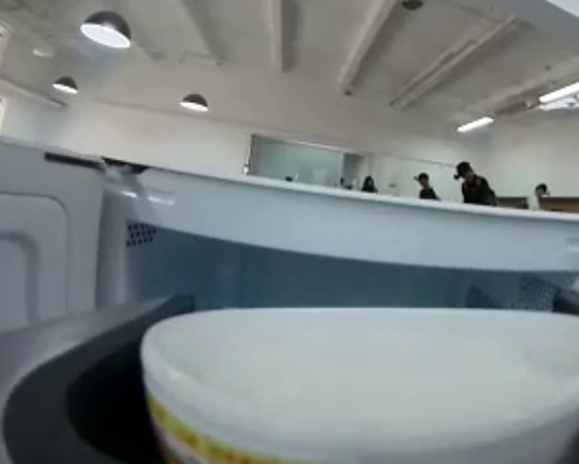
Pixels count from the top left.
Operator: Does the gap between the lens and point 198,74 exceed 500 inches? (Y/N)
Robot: N
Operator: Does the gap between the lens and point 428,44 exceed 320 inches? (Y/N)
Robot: N
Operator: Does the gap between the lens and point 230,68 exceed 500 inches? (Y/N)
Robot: N
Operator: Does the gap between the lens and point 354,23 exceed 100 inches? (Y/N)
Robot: Y
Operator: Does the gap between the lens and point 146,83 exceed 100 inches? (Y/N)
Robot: Y
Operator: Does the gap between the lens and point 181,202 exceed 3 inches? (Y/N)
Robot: Y
